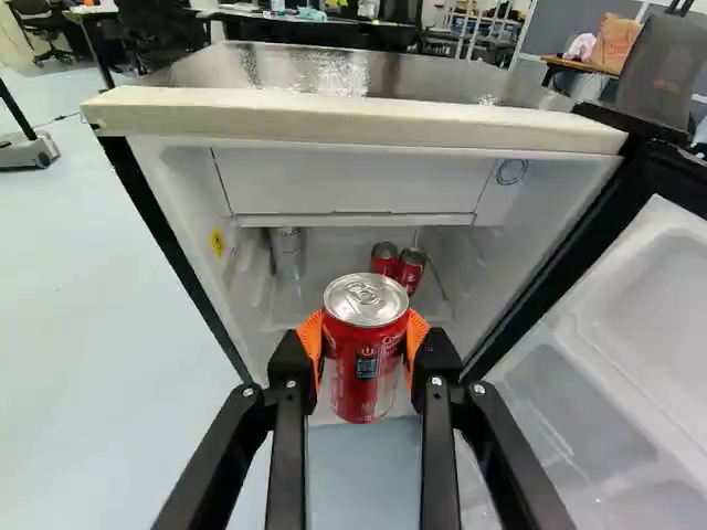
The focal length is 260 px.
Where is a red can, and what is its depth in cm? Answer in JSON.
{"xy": [351, 395], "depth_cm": 17.9}
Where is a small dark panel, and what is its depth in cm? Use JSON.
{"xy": [367, 362], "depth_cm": 16.0}
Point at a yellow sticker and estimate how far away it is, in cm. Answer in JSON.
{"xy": [218, 242], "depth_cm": 29.9}
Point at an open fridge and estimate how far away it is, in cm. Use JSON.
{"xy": [354, 124], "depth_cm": 19.5}
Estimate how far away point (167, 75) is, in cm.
22.4
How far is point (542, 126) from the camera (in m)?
0.21
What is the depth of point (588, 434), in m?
0.28
